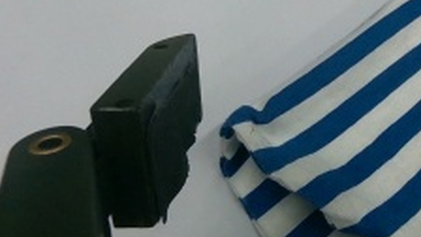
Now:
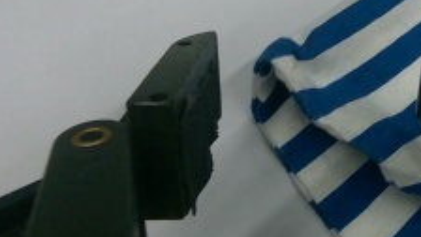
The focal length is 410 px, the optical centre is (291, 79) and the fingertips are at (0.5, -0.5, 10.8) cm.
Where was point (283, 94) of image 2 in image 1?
[245, 154]
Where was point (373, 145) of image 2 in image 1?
[315, 195]
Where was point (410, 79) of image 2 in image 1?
[354, 137]
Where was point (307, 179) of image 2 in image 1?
[265, 224]
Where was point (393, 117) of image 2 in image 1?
[336, 170]
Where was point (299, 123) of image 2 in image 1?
[259, 177]
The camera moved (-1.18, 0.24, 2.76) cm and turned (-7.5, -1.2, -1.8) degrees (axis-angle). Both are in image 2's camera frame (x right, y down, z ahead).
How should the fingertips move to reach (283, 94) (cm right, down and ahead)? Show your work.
Match in image 1: (245, 154)
Lens distortion: small
With the camera's turn undone = (245, 154) rotated by (7.5, 1.2, 1.8) degrees = (253, 98)
Shift in x = 253 - 283 = -30 px
Pixels from centre = 253 - 291 = -38 px
Depth = (focal length * move right - pixels from centre * move ahead) / shift = (410 * (-1.18) - (-38) * 2.76) / (-30) = (-483.8 - (-104.88)) / (-30) = -378.92 / (-30) = 12.6 cm
Right of the camera = (x - centre x) * depth / focal length = (283 - 291) * 12.6 / 410 = -0.2 cm
Down from the camera = (y - centre y) * depth / focal length = (94 - 79) * 12.6 / 410 = 0.5 cm
From the fingertips = (right, down, depth) - fingertips = (-0.2, 0.5, 12.6) - (0.5, -0.5, 10.8) = (-0.7, 1.0, 1.8) cm
Is that point where the fingertips would close? maybe
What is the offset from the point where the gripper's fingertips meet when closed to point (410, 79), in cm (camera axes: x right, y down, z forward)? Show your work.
Match in image 1: (354, 137)
Lens distortion: small
With the camera's turn undone = (354, 137) rotated by (7.5, 1.2, 1.8) degrees = (361, 85)
Shift in x = 361 - 410 = -49 px
Pixels from centre = 361 - 291 = 70 px
Depth = (focal length * move right - pixels from centre * move ahead) / shift = (410 * (-1.18) - 70 * 2.76) / (-49) = (-483.8 - 193.2) / (-49) = -677 / (-49) = 13.8 cm
Right of the camera = (x - centre x) * depth / focal length = (410 - 291) * 13.8 / 410 = 4.0 cm
Down from the camera = (y - centre y) * depth / focal length = (79 - 79) * 13.8 / 410 = 0.0 cm
From the fingertips = (right, down, depth) - fingertips = (4.0, 0.0, 13.8) - (0.5, -0.5, 10.8) = (3.5, 0.5, 3.0) cm
Is that point where the fingertips would close? no
